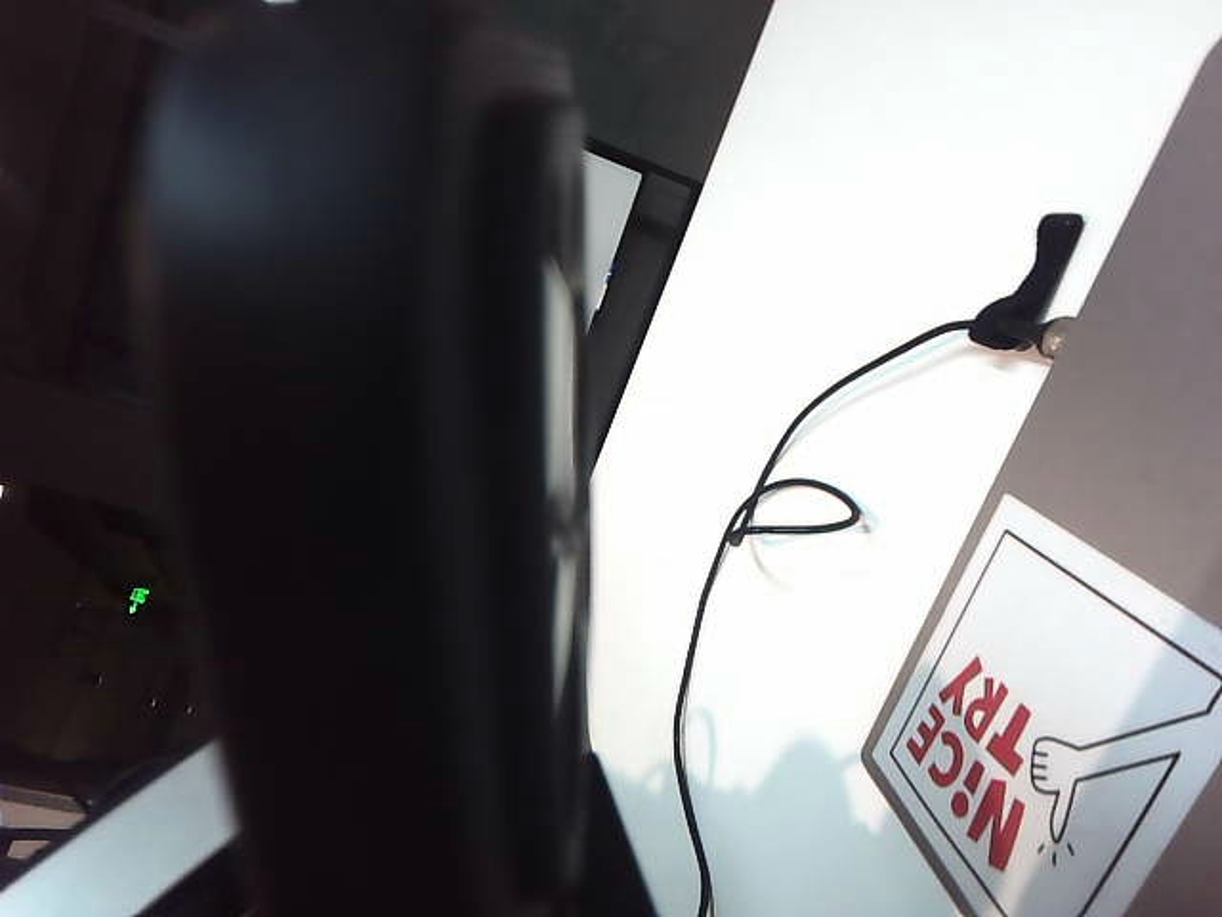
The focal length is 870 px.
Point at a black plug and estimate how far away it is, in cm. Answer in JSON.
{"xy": [1022, 295], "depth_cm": 28.9}
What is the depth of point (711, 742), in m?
0.419
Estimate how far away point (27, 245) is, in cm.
359.0
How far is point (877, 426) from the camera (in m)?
0.362
